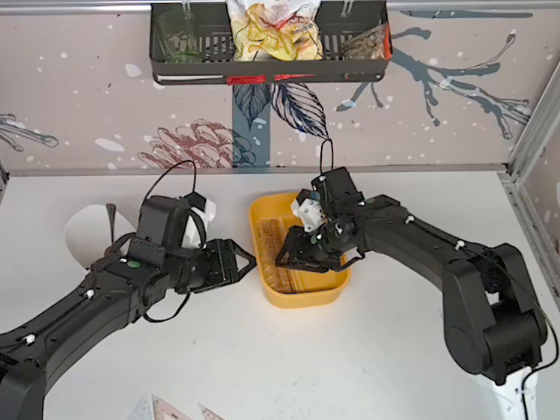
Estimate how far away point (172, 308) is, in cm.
76.5
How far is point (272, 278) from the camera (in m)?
1.040
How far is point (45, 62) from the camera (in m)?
1.074
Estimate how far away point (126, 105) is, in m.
1.137
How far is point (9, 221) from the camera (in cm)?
117.1
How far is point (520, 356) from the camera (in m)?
0.616
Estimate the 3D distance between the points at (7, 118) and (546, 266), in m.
1.160
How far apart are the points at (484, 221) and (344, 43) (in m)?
0.506
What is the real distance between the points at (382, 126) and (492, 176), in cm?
27.3
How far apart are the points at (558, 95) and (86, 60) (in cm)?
94.6
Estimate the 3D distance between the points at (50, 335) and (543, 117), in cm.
107.9
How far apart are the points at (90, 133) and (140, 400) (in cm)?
60.4
